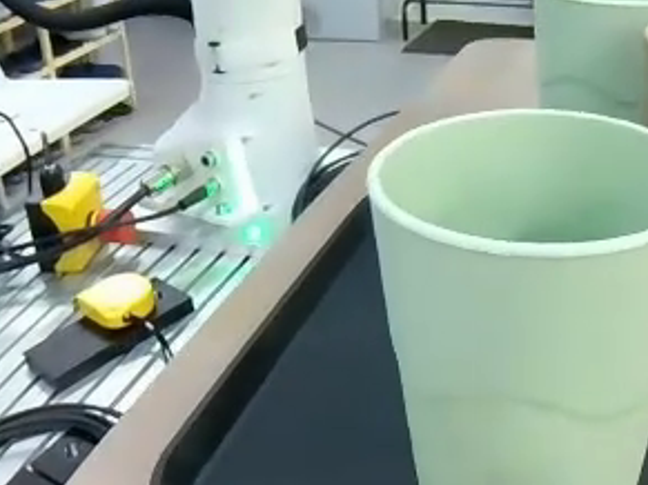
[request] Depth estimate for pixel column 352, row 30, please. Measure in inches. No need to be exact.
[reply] 163 inches.
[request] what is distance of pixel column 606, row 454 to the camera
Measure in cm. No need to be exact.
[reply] Around 20 centimetres.
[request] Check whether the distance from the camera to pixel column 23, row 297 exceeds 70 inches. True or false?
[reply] False.
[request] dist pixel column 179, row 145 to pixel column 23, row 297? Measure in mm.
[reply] I'd say 223 millimetres.
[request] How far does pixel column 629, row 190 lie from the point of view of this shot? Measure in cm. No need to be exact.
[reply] Roughly 22 centimetres from the viewpoint.
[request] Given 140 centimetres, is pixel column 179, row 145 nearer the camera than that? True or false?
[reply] True.
